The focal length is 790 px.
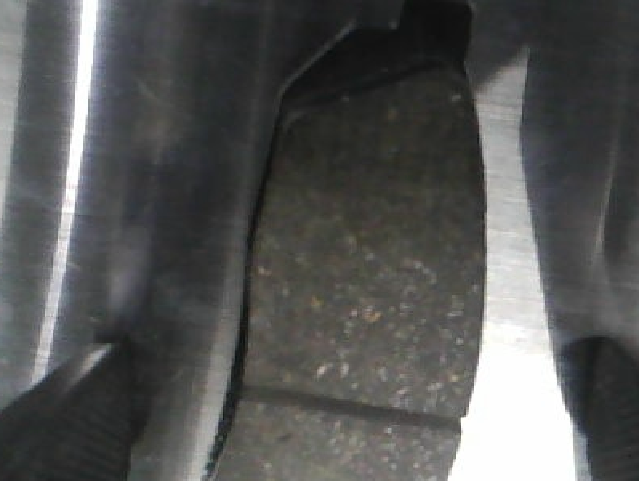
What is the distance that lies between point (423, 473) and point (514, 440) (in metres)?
0.030

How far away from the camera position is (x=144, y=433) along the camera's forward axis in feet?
0.461

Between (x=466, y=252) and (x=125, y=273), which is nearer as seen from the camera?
(x=466, y=252)

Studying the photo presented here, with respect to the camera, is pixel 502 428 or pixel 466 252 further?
pixel 502 428

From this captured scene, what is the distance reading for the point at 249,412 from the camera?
0.379 ft

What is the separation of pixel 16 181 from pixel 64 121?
1.3cm

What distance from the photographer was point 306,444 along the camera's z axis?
11.7 cm

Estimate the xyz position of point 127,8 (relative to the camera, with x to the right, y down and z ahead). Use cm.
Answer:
(-2.8, -3.4, 11.7)

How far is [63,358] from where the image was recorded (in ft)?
0.444

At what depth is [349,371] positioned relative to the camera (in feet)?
0.370

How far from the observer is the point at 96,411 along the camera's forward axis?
0.373ft

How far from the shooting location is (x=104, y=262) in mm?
129

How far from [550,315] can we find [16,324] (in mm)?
88

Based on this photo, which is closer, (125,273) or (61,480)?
(61,480)

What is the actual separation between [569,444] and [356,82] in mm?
79

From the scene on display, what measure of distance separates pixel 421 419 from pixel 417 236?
2.8 cm

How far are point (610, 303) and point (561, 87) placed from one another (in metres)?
0.039

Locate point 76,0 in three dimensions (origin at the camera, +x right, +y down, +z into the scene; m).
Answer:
(-0.035, -0.035, 0.116)

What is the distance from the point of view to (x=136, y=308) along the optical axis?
13.2cm

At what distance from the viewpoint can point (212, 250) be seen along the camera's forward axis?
12.9 cm

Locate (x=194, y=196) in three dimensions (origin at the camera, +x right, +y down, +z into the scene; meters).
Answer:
(-0.020, -0.007, 0.126)
